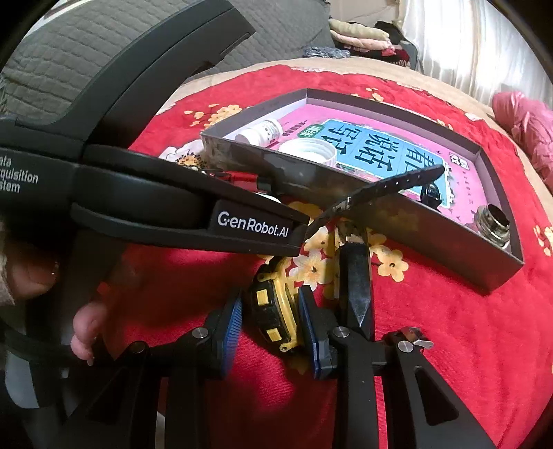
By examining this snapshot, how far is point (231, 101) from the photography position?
0.325 m

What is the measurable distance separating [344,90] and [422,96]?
0.285 meters

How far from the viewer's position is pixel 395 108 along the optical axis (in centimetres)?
23.1

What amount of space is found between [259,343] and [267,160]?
0.127 meters

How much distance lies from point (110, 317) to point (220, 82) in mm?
664

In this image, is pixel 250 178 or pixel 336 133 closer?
pixel 250 178

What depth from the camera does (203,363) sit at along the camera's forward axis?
0.061 m

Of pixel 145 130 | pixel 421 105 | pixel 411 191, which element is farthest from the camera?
pixel 421 105

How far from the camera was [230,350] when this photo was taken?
77 mm

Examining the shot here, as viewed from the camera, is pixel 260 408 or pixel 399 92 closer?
pixel 260 408

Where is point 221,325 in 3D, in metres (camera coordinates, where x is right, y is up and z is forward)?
(-0.021, -0.036, 0.081)

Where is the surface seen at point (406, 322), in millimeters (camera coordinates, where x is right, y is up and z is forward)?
(78, -49, 99)

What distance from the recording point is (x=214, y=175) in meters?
0.175

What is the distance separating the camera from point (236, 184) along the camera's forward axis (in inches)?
6.75

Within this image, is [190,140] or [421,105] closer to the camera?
[190,140]

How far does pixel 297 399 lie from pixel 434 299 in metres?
0.102

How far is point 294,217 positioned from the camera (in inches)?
3.20

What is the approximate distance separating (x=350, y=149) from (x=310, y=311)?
0.178m

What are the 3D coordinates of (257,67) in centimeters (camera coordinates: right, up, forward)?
(-6.1, 70.2, 67.5)

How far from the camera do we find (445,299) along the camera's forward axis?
3.98 inches

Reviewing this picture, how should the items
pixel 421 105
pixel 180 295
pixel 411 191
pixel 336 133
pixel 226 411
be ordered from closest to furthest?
pixel 226 411 < pixel 180 295 < pixel 411 191 < pixel 336 133 < pixel 421 105

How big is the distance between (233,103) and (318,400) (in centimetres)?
40.0

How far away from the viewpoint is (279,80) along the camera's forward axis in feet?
1.404
